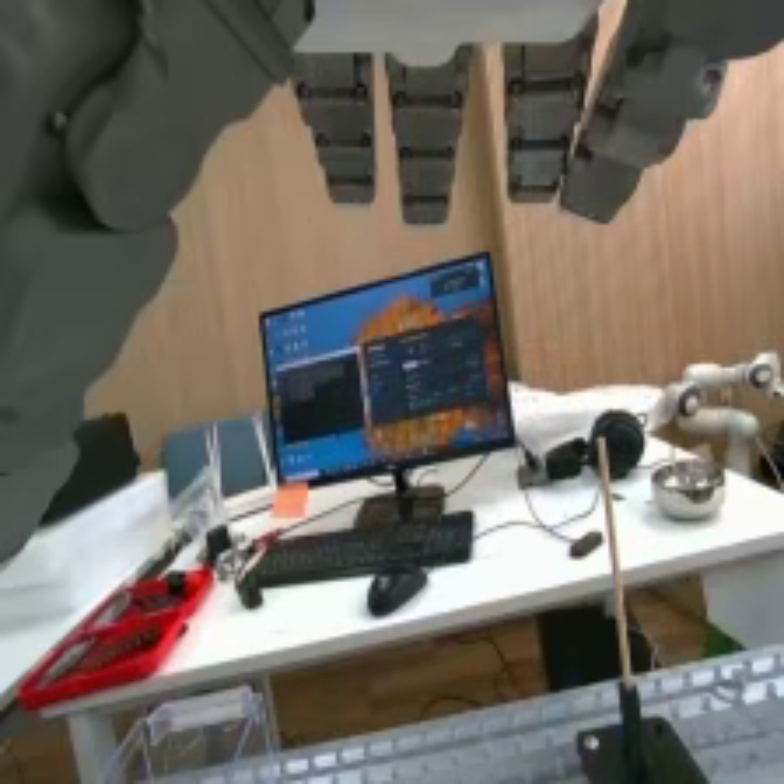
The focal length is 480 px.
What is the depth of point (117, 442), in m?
1.206
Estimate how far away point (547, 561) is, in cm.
74.7
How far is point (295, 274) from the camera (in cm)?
275.9
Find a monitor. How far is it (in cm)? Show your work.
Position in the image: (400, 372)
Opposite edges: (271, 388), (500, 356)
Apparent size = √((500 − 271)² + (388 − 356)²) = 231 px
Real size ≈ 51.8 cm
Distance from the camera = focal length × real size / apparent size = 480 × 51.8 / 231 = 107.6 cm
